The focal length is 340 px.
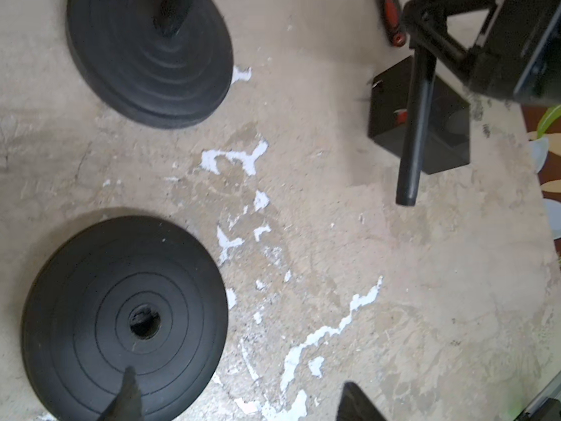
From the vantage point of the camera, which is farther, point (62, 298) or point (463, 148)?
point (463, 148)

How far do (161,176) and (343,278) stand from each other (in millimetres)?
174

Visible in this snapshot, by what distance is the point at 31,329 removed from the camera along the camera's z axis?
0.151m

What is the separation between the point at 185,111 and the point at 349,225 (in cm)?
17.3

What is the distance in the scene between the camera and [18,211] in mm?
166

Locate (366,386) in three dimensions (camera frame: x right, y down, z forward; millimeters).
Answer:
(71, 140, 294)

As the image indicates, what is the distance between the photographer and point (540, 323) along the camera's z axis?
506 mm

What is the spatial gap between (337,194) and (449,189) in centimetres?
18.6

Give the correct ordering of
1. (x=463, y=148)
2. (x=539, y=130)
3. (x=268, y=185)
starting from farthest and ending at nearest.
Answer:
(x=539, y=130) > (x=463, y=148) > (x=268, y=185)

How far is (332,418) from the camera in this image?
267 mm

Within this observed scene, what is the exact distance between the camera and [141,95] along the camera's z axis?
19.9 cm

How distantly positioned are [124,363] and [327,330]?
0.534 feet

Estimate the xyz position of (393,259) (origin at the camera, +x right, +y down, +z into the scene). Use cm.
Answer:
(10.8, 4.5, 34.2)

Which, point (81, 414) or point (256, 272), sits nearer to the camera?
point (81, 414)

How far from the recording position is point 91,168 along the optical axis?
0.191 meters

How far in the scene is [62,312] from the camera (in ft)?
0.517

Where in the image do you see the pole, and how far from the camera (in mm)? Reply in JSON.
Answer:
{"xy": [415, 126], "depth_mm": 272}

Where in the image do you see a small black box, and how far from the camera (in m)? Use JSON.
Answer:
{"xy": [449, 126], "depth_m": 0.348}

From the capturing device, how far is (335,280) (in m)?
0.292
